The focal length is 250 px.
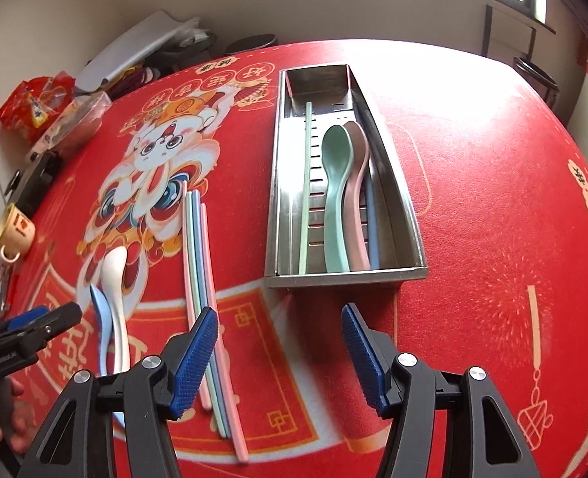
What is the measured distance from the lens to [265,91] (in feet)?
1.070

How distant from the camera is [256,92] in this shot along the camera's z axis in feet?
1.082

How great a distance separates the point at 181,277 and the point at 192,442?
0.460 feet

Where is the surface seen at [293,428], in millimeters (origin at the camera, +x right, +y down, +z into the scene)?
(2, 125, 133)

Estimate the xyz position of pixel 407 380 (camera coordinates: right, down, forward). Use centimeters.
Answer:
(3.7, 4.5, 6.6)

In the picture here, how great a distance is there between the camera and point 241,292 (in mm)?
186

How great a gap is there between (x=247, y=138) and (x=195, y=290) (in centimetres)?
18.3

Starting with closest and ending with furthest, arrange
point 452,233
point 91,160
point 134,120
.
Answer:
1. point 452,233
2. point 91,160
3. point 134,120

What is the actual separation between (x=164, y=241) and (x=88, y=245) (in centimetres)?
14.2

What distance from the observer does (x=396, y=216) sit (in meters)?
0.172

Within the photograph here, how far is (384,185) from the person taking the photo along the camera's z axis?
20.0 centimetres

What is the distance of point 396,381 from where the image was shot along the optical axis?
6.8 cm

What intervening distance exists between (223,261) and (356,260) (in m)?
0.107

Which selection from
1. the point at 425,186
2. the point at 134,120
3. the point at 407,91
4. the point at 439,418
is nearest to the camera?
the point at 439,418

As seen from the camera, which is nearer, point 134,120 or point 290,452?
point 290,452

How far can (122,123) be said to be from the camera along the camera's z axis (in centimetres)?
40.4

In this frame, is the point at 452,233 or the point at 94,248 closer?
the point at 452,233

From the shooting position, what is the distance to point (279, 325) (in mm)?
170

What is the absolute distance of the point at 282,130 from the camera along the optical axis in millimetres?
210

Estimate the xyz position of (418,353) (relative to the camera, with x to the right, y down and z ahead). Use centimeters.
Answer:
(8.6, 7.6, 14.3)

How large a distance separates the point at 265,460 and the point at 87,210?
1.275ft

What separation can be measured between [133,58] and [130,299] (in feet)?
2.985

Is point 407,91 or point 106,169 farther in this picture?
point 106,169
